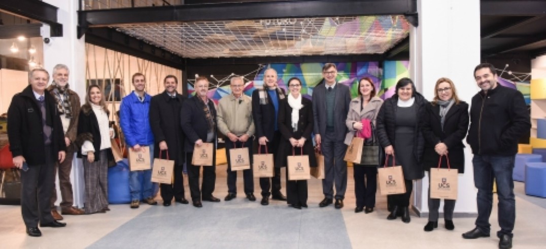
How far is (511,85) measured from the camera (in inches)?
347

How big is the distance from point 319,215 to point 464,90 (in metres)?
1.98

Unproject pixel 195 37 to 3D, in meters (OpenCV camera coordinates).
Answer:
(-1.23, -1.38, 6.54)

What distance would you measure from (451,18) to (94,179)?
4.26m

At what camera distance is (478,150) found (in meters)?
3.46

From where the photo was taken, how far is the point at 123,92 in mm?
7008

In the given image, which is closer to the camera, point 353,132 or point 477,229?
point 477,229

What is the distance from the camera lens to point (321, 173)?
4672 millimetres

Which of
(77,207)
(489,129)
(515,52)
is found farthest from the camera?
(515,52)

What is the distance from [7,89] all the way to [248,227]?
14.3ft

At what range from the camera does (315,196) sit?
544 centimetres

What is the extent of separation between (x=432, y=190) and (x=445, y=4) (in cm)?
193

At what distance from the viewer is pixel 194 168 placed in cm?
502

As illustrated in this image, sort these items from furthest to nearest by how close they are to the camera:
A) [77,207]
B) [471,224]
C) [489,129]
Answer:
[77,207], [471,224], [489,129]

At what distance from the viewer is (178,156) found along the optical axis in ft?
16.1

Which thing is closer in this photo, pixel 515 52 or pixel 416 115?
pixel 416 115

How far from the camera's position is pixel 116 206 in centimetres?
502

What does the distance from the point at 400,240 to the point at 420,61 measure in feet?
6.16

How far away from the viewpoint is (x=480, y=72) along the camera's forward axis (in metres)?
3.39

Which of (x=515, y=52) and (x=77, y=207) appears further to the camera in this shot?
(x=515, y=52)

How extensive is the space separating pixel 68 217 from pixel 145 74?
12.9ft

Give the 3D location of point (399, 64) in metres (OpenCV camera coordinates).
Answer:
(2.78, -1.32, 9.11)

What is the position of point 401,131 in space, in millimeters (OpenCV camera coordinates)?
(1230, 71, 3961)
